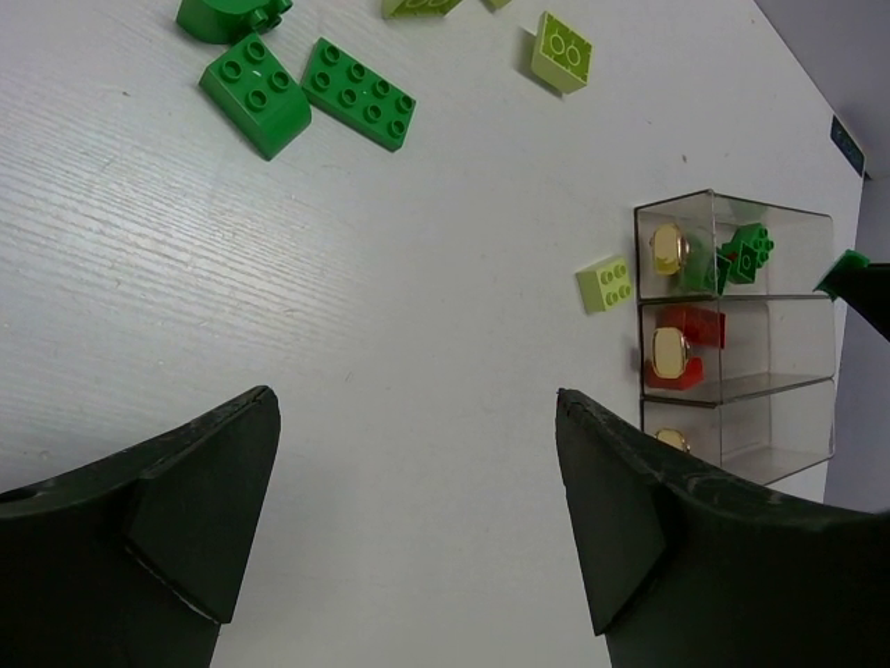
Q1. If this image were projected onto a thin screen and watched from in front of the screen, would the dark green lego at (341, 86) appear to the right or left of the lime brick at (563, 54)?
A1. left

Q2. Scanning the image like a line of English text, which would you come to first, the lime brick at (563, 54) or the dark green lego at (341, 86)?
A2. the dark green lego

